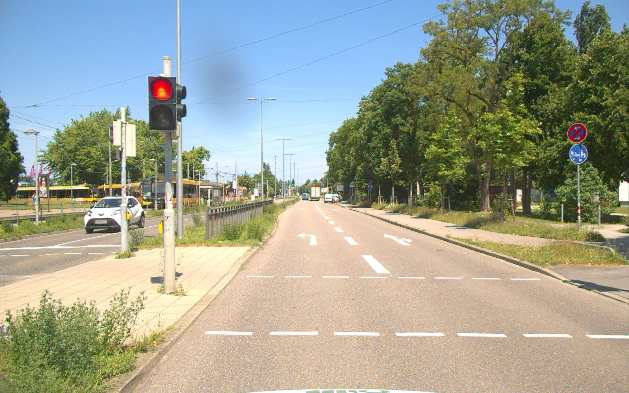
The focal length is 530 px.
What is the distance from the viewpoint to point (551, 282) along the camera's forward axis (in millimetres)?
9412

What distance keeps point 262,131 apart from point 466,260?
31.1m

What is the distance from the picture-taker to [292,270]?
10.6 metres

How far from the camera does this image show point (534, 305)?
744cm

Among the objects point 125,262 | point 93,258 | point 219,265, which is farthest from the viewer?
point 93,258

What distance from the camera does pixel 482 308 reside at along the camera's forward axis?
7110 mm

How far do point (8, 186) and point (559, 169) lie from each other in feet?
219

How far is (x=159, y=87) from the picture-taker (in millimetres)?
7496

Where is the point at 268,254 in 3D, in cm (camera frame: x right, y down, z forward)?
(-129, 148, 1339)

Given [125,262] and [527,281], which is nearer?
[527,281]

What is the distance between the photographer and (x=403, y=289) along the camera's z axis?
853cm

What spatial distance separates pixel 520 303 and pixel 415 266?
3.77 metres

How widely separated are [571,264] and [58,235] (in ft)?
65.0

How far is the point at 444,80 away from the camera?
3280cm

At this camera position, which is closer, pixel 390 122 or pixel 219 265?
pixel 219 265

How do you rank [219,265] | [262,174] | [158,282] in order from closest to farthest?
[158,282]
[219,265]
[262,174]

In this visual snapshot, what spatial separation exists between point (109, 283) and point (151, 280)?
2.24 ft

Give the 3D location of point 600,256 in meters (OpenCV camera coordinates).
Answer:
(5.95, 1.28, 11.23)

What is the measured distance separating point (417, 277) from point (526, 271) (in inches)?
95.4

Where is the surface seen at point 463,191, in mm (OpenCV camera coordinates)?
(11465, -114, 42329)

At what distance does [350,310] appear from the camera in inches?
274

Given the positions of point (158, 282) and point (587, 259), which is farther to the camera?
point (587, 259)

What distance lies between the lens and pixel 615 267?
10.6 metres
